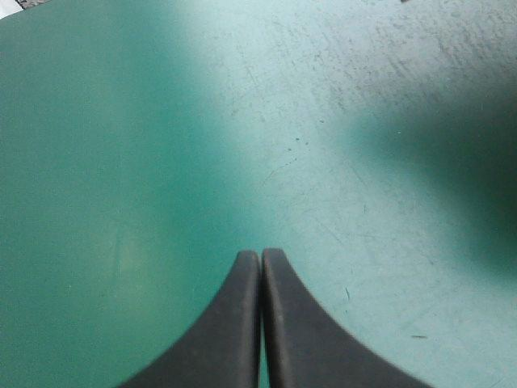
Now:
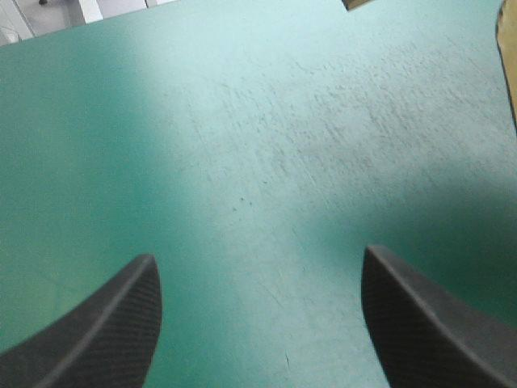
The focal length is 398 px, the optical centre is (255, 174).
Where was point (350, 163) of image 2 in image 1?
[416, 98]
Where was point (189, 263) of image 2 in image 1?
[245, 201]
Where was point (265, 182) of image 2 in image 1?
[321, 120]
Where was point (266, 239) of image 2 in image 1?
[324, 178]
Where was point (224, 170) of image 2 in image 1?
[278, 110]
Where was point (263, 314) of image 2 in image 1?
[322, 251]
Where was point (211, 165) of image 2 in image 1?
[264, 105]
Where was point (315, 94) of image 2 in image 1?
[376, 26]
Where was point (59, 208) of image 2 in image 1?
[117, 150]
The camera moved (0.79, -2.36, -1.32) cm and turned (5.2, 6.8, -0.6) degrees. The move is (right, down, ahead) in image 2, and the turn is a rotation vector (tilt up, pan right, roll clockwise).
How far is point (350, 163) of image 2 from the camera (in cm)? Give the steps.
In image 1: (416, 98)
Lens distortion: small
Without the rotation = (416, 98) rotated by (-5.2, -6.8, 0.6) degrees = (362, 139)
Disparity in y = 139 - 163 = -24 px
Pixels from centre = 139 - 174 = -35 px
Depth = (focal length * move down - pixels from centre * move ahead) / disparity = (398 * (-2.36) - (-35) * (-1.32)) / (-24) = (-939.28 - 46.2) / (-24) = -985.48 / (-24) = 41.1 cm
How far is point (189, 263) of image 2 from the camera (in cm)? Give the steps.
In image 1: (245, 201)
Lens distortion: small
Without the rotation = (245, 201) rotated by (-5.2, -6.8, 0.6) degrees = (197, 238)
Disparity in y = 238 - 263 = -25 px
Pixels from centre = 238 - 174 = 64 px
Depth = (focal length * move down - pixels from centre * move ahead) / disparity = (398 * (-2.36) - 64 * (-1.32)) / (-25) = (-939.28 - (-84.48)) / (-25) = -854.8 / (-25) = 34.2 cm
